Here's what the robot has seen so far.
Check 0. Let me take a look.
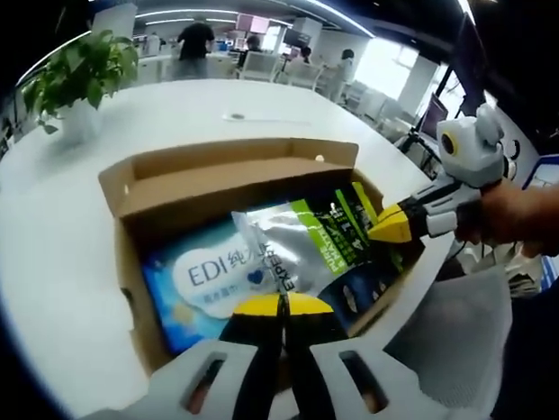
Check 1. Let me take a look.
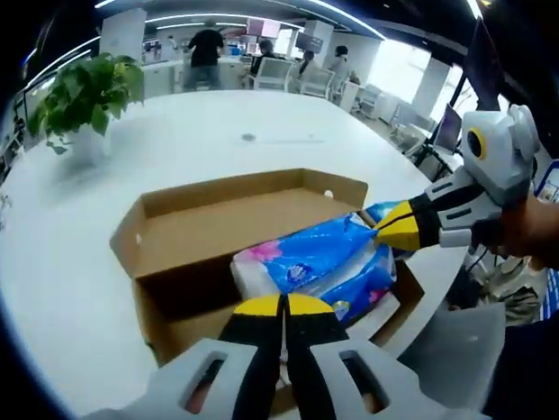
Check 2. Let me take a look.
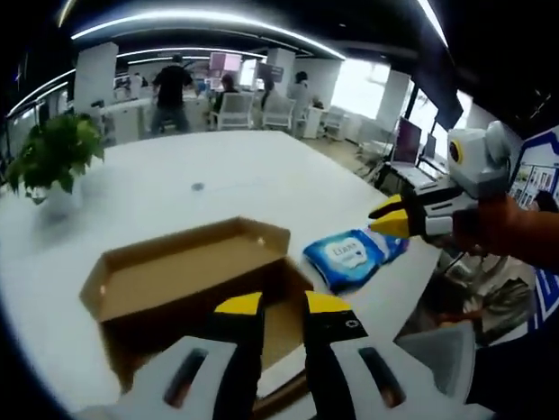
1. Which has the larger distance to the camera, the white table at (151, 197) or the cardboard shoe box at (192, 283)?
The white table
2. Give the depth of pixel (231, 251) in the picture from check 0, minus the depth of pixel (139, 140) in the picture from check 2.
-205.8 cm
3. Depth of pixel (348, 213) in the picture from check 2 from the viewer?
57.4 cm
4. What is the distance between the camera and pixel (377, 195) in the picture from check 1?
44.8 cm
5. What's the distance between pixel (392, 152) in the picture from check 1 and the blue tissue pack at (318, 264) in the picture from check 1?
78.7 cm
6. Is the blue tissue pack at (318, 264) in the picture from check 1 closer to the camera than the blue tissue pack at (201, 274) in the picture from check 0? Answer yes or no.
Yes
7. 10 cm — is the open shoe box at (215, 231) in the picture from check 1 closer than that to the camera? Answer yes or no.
No
